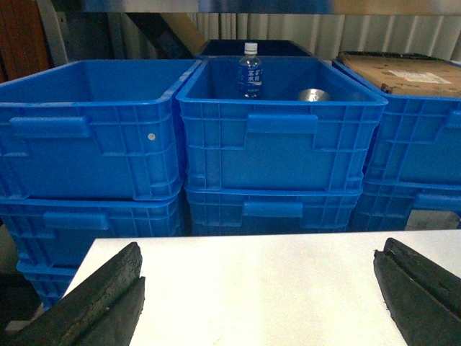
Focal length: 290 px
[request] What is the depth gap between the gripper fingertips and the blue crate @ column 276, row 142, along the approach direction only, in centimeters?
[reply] 34.3
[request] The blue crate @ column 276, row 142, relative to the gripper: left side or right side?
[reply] right
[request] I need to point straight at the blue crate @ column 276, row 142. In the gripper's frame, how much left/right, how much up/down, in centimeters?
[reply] right 5.3, then down 10.9
